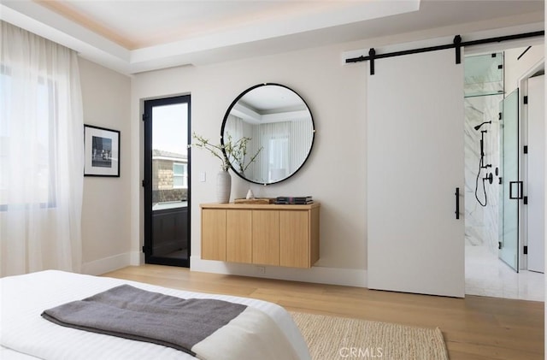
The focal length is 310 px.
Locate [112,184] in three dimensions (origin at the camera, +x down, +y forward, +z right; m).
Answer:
(0.06, 4.06, -2.11)

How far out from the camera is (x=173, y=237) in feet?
14.0

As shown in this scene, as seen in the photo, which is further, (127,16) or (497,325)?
(127,16)

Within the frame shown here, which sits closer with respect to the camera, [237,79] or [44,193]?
[44,193]

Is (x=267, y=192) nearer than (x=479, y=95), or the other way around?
(x=267, y=192)

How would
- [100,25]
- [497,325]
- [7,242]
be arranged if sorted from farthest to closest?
[100,25], [7,242], [497,325]

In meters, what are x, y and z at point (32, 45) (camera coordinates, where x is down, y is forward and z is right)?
(-1.33, 3.07, -2.39)

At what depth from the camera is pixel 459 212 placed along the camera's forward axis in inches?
113

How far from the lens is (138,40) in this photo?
12.4 feet

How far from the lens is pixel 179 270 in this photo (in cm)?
393

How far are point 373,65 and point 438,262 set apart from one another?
2035mm

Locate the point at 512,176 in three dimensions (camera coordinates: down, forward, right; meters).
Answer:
(-0.04, 4.04, 3.11)

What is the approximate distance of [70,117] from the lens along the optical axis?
3.42m

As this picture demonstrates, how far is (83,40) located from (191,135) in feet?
4.96

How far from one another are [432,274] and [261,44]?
2.90 m

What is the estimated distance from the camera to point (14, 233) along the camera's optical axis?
9.46 feet

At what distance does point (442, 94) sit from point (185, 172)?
3148mm

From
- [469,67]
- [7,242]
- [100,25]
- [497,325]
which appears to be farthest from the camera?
[469,67]

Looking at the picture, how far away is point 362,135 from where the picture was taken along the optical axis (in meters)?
3.25

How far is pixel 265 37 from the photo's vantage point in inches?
126

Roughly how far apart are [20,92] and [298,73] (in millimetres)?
2782

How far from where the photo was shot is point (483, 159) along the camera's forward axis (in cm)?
544

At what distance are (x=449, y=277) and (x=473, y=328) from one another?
69 centimetres
